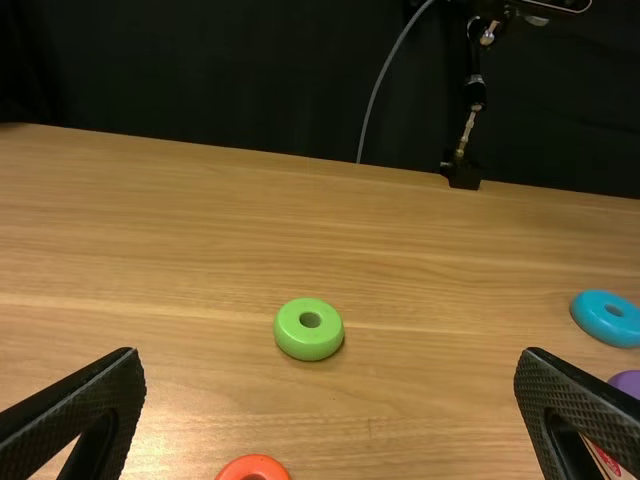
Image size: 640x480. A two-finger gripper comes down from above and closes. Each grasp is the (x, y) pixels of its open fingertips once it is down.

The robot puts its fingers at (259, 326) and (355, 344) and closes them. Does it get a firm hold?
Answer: Yes

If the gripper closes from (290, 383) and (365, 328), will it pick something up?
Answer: No

